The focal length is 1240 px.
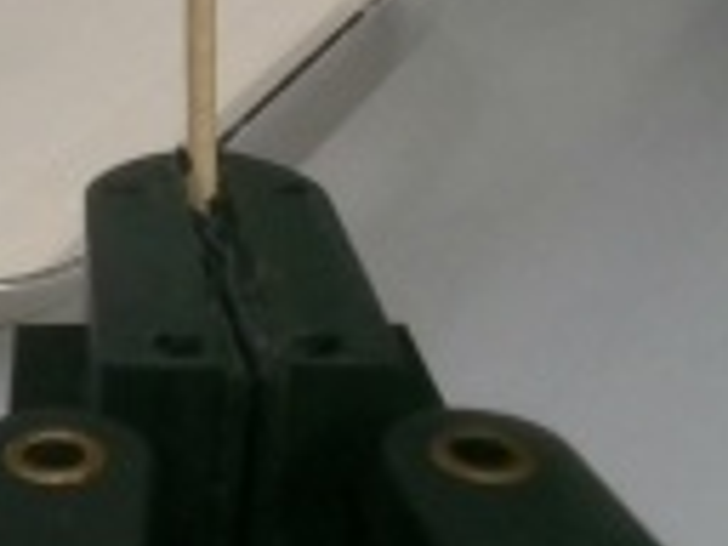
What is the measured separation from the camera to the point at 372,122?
9.33 inches

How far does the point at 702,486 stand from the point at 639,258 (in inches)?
1.77

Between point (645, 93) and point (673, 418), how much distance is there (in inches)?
3.14

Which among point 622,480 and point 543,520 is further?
point 622,480

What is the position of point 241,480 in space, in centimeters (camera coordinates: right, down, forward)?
(-0.8, 1.4, 8.3)

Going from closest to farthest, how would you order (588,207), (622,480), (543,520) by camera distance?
(543,520) → (622,480) → (588,207)

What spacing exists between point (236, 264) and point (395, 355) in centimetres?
1.8

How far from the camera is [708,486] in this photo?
20.2cm

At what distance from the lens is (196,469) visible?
8.1 centimetres

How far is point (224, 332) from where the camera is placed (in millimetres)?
86

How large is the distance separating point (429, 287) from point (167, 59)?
6.5 cm

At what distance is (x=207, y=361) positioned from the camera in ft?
0.267

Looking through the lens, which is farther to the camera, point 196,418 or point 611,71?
point 611,71

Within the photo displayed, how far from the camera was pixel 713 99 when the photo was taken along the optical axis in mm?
267

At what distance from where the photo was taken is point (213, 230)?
0.333ft

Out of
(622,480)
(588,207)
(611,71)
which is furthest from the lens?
(611,71)

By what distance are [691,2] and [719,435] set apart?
117 mm

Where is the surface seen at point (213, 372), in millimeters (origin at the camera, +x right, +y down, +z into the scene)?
(-10, 6, 81)

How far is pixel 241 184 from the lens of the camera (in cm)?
11.0

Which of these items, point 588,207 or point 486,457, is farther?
point 588,207

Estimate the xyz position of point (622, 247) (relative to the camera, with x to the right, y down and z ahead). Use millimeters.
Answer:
(43, -5, 232)

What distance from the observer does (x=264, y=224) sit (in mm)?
99
